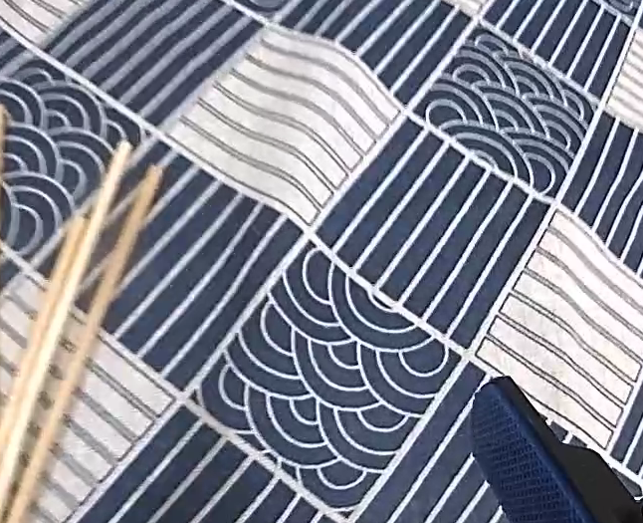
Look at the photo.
Operator: checking depth order, pixel (242, 88) or pixel (267, 422) nearer the camera?
Robot: pixel (267, 422)
Operator: Distance, pixel (267, 422) to pixel (127, 230)? Report lengths in cm.
Robot: approximately 8.5 cm
Operator: I'd like to know which is nearer the camera: pixel (491, 58) or pixel (127, 230).
Robot: pixel (127, 230)
